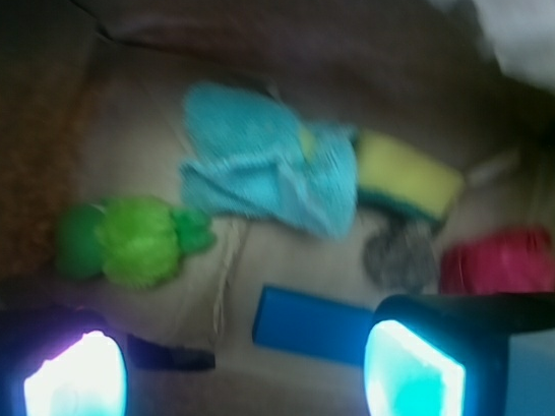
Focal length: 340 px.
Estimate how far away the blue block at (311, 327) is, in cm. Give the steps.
True span ≈ 3.2 cm
Edge pixels: (305, 355), (319, 297)
Span in the image = √((319 - 305)² + (355 - 297)²) = 60 px
Depth = focal length · true span / span in the image = 340 · 3.2 / 60 = 18.1 cm
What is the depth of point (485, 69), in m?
0.15
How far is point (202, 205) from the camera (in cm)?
17.2
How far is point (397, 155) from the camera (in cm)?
14.9
